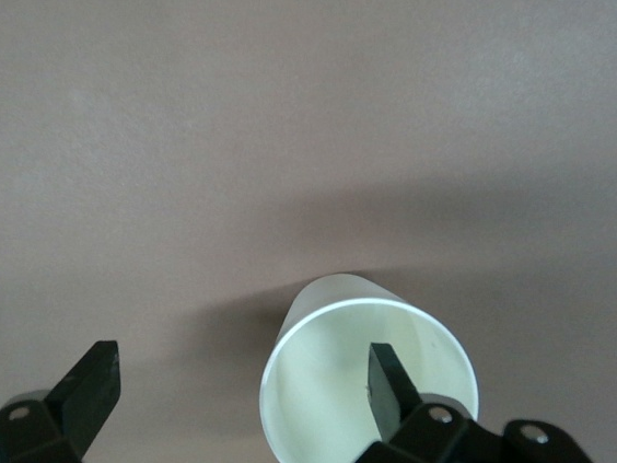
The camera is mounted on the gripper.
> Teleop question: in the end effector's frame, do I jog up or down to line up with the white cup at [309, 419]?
Down
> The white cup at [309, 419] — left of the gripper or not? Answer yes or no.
No
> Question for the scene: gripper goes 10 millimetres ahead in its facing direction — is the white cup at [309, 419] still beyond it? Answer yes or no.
Yes
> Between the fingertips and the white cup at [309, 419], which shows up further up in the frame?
The fingertips
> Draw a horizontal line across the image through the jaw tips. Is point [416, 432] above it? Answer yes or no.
No
